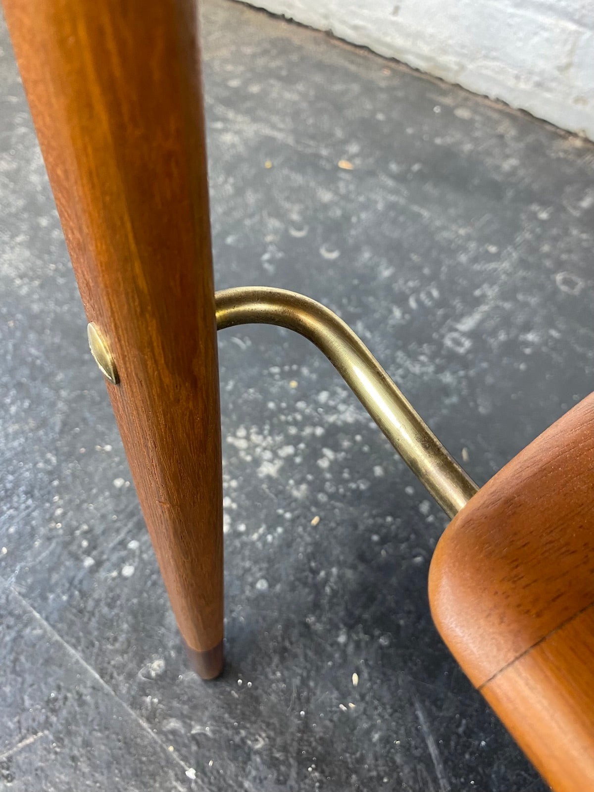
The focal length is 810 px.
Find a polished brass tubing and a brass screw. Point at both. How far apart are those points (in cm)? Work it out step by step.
Polished brass tubing: pixel (358, 378), depth ≈ 26.1 cm
Brass screw: pixel (102, 353), depth ≈ 21.5 cm
Gap across the image ≈ 7.2 cm
Depth gap = 26.1 - 21.5 = 4.6 cm
Distance = √(gap across the image² + depth gap²) = √(7.2² + 4.6²) = 8.5 cm
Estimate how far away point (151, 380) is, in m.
0.210
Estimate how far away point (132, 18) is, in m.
0.152
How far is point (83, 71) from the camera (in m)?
0.156
